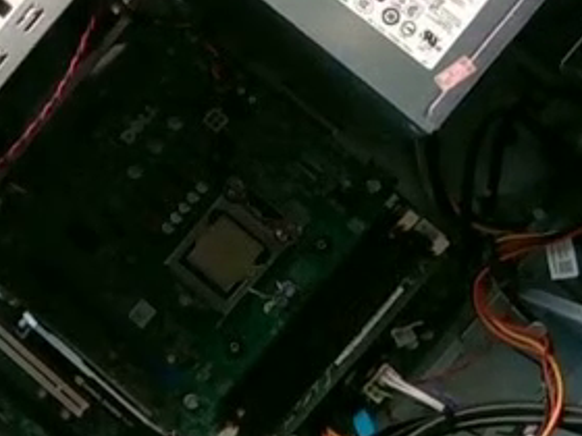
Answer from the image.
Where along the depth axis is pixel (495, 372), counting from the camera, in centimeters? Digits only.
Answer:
47
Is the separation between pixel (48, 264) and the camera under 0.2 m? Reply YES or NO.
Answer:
NO.
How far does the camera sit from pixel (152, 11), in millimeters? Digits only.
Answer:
453
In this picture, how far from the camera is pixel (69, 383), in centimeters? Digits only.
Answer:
45
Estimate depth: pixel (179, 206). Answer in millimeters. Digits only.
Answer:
456
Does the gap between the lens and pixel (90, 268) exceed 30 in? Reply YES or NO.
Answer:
NO.
